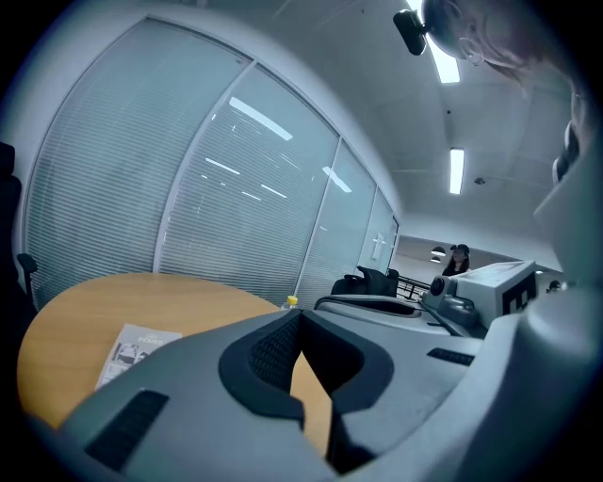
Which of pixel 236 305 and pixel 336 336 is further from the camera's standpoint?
pixel 236 305

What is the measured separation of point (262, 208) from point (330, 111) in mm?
1279

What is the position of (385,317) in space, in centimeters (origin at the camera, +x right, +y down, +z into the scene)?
(5.7, 5.1, 8.0)

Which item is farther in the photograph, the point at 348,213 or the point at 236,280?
the point at 348,213

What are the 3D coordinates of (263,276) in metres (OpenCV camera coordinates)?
(-0.292, 0.274, 1.073)

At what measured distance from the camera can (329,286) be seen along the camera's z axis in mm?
1655

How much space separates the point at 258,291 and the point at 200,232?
0.610 meters

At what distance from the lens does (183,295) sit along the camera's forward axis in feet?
1.701

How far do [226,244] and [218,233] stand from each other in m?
0.087

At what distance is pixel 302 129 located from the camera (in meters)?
1.034

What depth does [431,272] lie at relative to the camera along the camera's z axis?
144.39 inches

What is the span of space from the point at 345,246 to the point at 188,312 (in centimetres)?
163.1

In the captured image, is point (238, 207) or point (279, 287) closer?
point (238, 207)

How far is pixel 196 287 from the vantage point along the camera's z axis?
2.080 ft

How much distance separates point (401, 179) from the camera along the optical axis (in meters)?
2.784

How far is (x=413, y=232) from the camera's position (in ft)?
10.169

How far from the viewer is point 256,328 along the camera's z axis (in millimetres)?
77

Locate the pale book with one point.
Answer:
(138,348)
